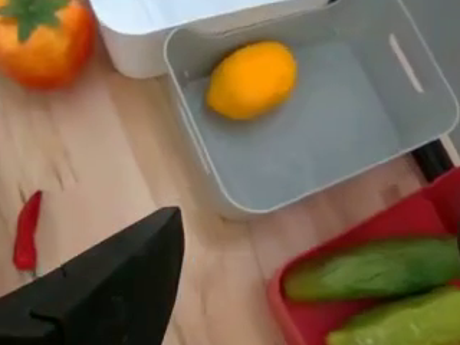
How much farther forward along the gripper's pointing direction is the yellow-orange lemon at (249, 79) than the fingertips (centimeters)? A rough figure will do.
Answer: 25 centimeters.
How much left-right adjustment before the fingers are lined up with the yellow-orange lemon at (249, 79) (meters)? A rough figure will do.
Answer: Left by 0.03 meters.
